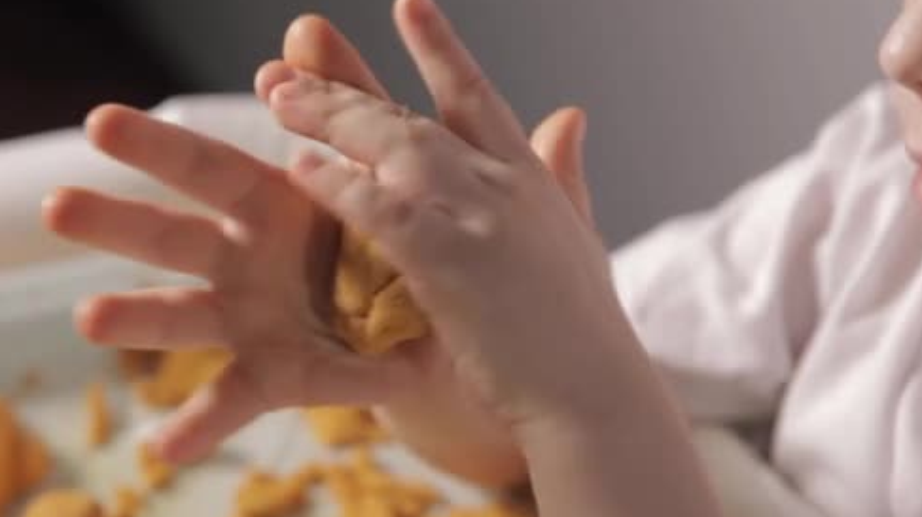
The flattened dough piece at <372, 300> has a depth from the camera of 0.492 m.
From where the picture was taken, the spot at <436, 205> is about 0.461 m away.
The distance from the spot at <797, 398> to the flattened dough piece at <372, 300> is 0.161 m.
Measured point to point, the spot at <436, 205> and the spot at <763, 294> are 0.178 m apart.
